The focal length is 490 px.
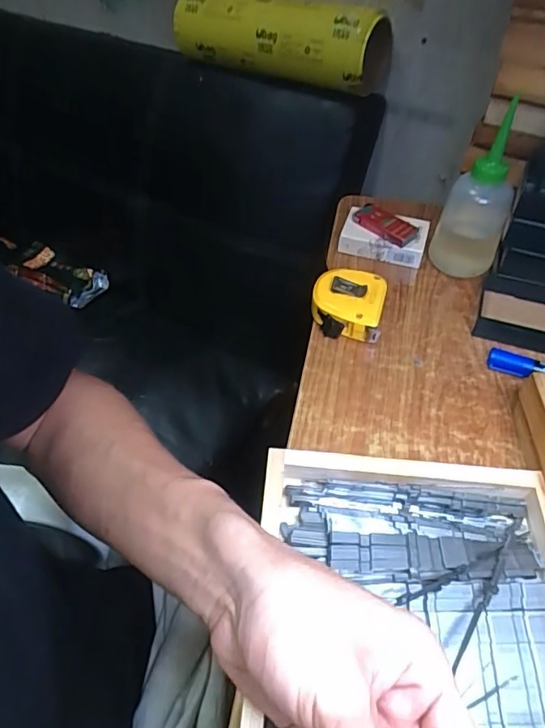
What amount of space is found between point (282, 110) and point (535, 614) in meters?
0.734

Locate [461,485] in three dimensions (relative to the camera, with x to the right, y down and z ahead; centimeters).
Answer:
(13.3, 8.5, 35.3)

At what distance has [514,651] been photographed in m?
0.294

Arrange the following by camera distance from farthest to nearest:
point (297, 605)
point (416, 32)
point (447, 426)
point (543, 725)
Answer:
1. point (416, 32)
2. point (447, 426)
3. point (543, 725)
4. point (297, 605)

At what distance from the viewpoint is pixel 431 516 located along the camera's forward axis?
0.350 meters

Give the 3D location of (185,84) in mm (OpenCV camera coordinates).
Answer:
(-149, -477, 830)

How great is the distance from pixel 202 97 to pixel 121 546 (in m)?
0.779

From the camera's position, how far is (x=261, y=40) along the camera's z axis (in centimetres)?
71.0

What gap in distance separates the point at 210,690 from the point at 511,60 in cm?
63.8

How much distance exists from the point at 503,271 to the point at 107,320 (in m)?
0.908

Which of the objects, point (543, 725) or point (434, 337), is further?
point (434, 337)

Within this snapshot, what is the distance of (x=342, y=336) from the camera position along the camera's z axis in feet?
1.533

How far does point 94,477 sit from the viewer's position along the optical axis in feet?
0.987

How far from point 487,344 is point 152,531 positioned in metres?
0.350

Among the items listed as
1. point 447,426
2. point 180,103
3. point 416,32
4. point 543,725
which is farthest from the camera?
point 180,103

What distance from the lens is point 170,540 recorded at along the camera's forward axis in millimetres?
262

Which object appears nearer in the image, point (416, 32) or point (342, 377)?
point (342, 377)

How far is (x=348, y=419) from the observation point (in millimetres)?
414

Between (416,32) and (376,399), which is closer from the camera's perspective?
(376,399)

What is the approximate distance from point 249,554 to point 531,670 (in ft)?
0.625

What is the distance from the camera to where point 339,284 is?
0.470 m

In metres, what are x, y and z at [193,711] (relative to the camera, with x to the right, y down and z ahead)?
(-0.071, 0.313, 0.453)

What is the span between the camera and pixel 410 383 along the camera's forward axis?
1.438 ft
